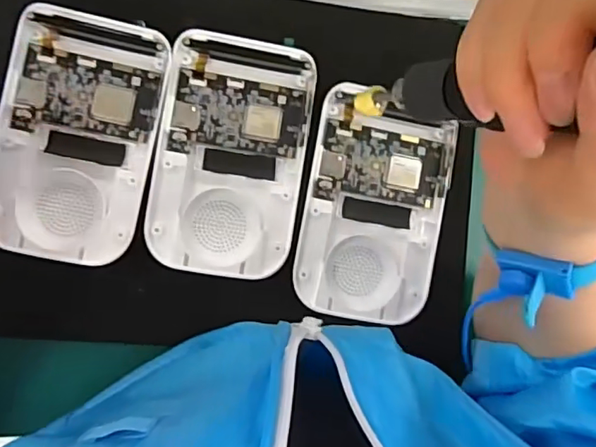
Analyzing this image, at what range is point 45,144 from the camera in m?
0.365

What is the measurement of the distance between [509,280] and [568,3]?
0.145 m

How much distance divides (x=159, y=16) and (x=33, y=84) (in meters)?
0.094

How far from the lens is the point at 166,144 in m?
0.369

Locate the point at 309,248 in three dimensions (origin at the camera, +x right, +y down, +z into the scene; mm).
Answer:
(8, 17, 381)

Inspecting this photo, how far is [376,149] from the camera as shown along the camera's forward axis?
1.288ft

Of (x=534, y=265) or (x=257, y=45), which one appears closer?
(x=534, y=265)

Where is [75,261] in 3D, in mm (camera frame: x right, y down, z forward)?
(-142, 25, 356)

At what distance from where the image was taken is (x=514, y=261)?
0.256 metres

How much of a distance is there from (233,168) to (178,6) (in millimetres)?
117

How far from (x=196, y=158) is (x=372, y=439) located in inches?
8.73

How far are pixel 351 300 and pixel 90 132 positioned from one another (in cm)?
20.9

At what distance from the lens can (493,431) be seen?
265 mm

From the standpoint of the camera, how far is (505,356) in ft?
1.071

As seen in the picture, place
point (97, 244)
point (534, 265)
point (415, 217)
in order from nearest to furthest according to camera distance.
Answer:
1. point (534, 265)
2. point (97, 244)
3. point (415, 217)

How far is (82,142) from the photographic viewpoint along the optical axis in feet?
1.205

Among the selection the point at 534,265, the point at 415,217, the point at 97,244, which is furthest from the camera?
the point at 415,217

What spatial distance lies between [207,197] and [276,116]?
0.238 ft

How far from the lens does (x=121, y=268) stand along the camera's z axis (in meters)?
0.395

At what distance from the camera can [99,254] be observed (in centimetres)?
35.9

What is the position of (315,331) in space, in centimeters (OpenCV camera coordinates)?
(0.9, 5.5, 28.4)

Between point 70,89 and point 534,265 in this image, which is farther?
point 70,89
